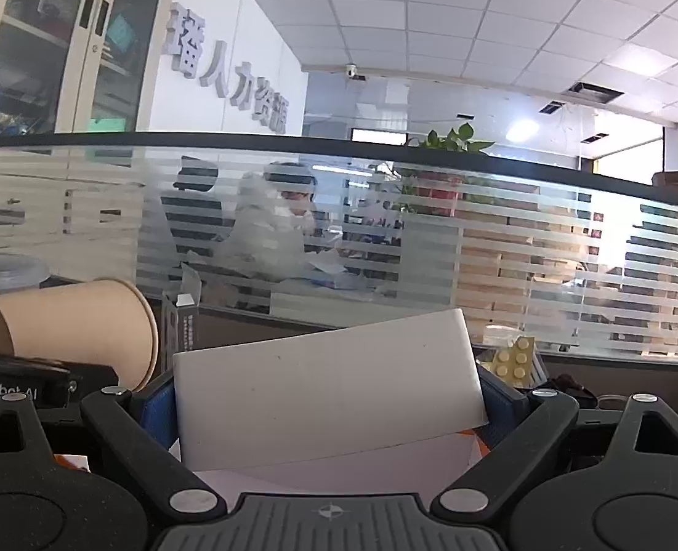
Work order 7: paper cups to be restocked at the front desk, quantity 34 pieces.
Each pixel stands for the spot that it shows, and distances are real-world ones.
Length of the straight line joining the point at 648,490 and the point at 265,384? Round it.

8 cm.

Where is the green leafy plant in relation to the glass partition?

The green leafy plant shows above the top edge of the glass partition.

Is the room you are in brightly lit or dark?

The room is brightly lit, with strong light coming in on the right side.

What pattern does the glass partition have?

The glass partition has horizontal frosted stripes.

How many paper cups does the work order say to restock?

The work order says to restock 34 pieces.

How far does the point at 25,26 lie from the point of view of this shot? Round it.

79 cm.

